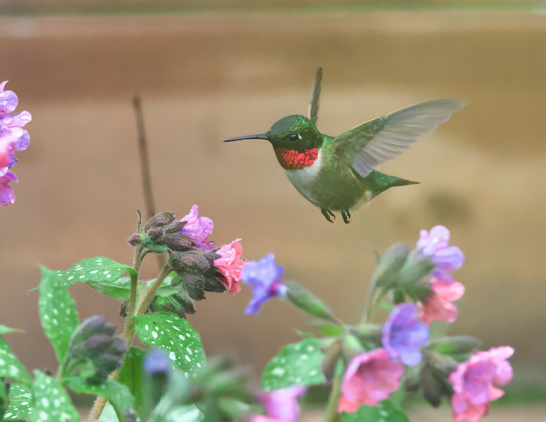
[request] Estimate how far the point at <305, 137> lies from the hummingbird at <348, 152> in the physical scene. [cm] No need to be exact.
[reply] around 2 cm
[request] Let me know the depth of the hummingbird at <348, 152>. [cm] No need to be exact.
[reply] around 28 cm
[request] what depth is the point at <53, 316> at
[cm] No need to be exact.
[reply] around 20 cm
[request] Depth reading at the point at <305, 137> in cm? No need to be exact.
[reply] around 27 cm
